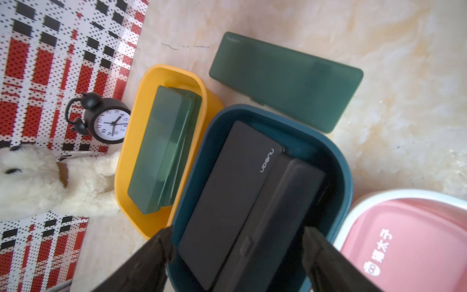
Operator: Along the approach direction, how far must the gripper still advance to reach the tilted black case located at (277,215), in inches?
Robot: Ignoring sideways offset, the tilted black case located at (277,215) is ahead of the fingertips along the approach axis by 2.0 inches.
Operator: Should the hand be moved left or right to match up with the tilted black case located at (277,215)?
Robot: Relative to the gripper, the tilted black case located at (277,215) is on the right.
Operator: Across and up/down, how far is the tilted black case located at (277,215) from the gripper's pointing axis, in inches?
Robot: The alignment correction needed for the tilted black case located at (277,215) in gripper coordinates is 1.6 inches to the right and 1.6 inches down.
